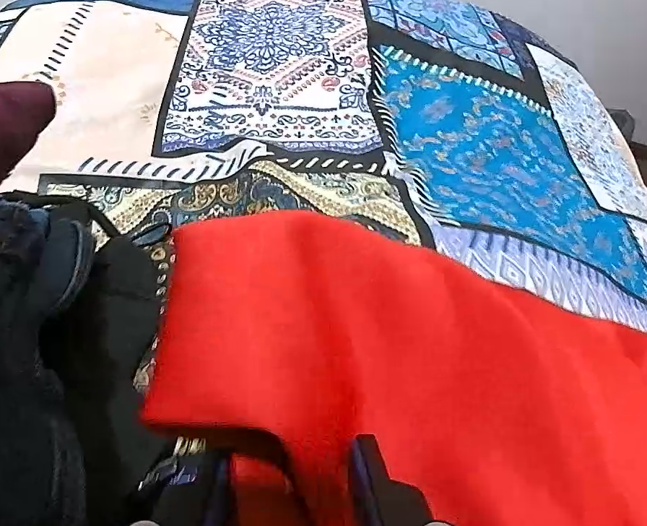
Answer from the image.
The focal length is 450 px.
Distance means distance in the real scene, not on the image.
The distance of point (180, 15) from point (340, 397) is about 409 mm.
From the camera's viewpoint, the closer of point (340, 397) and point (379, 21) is point (340, 397).
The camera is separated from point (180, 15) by 374 mm.
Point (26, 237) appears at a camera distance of 165 mm.
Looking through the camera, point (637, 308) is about 263 mm away.
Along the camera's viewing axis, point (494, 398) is 131 mm out.
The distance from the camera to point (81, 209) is 235 mm.
